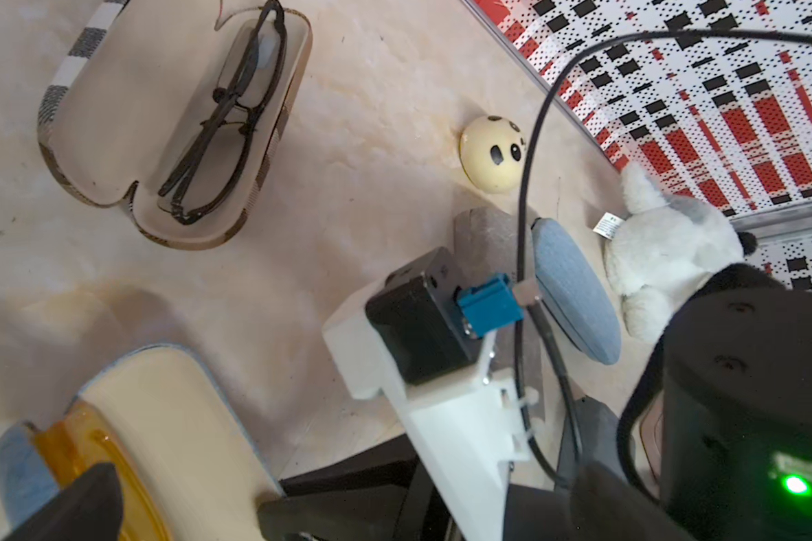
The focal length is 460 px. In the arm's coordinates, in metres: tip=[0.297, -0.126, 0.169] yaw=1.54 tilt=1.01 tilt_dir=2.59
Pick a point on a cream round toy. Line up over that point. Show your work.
Cream round toy: at (494, 145)
Spot straight below the gripper: (144, 448)
Offset right in the image ≈ 0.259 m
Offset up in the image ≈ 0.217 m
Image right, in the arm's axes = (cos(yaw), sin(yaw)) = (cos(1.54), sin(1.54)) = (0.031, 1.000)
Image up, in the arm's axes = (-sin(yaw), cos(yaw)) = (-1.000, 0.031)
Move = offset right · image right + offset up · image up = 0.259 · (0.031, 1.000) + 0.217 · (-1.000, 0.031) = (-0.209, 0.266) m
Target = tip + move = (0.297, -0.126) + (-0.209, 0.266) = (0.088, 0.140) m
Length of the move = √((-0.209)² + 0.266²) = 0.338 m
Lined up before moving (within 0.02 m)? 0.338 ≥ 0.02, so no
